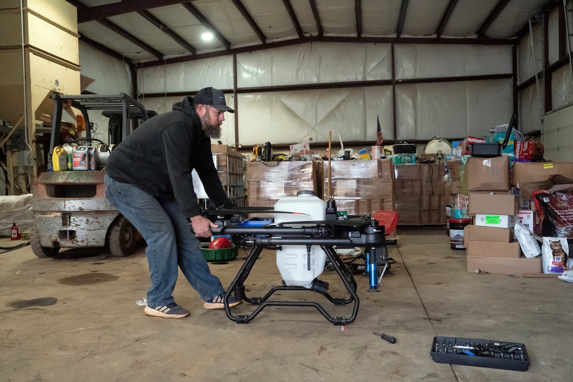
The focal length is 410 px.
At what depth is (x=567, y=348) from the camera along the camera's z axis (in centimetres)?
208

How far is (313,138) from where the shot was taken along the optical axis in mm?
11508

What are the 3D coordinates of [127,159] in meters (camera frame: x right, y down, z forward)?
(-1.02, -0.20, 2.65)

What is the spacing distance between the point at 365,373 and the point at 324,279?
1905mm

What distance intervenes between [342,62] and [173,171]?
9.89 meters

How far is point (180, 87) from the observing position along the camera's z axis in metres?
12.2

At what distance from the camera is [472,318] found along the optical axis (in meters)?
2.57

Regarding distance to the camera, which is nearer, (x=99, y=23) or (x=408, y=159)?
(x=408, y=159)

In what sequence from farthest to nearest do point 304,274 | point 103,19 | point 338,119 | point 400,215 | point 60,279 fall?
point 338,119, point 103,19, point 400,215, point 60,279, point 304,274

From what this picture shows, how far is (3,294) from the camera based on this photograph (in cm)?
338

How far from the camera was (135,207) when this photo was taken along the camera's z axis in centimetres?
267

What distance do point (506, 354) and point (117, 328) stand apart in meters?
2.13

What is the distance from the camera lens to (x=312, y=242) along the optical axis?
90.2 inches

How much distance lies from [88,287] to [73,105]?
268cm

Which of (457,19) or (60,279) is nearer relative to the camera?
(60,279)

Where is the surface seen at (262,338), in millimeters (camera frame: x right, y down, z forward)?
(-133, 819, 2303)

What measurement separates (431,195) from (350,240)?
20.0 ft

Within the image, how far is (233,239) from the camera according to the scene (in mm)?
2527

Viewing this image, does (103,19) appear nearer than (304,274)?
No

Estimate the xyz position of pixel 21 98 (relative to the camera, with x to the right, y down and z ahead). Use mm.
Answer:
(-4447, -1552, 6949)

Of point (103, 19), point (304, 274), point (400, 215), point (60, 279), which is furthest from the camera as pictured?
point (103, 19)

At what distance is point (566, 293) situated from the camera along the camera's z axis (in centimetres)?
313

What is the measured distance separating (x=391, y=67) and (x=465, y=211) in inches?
272
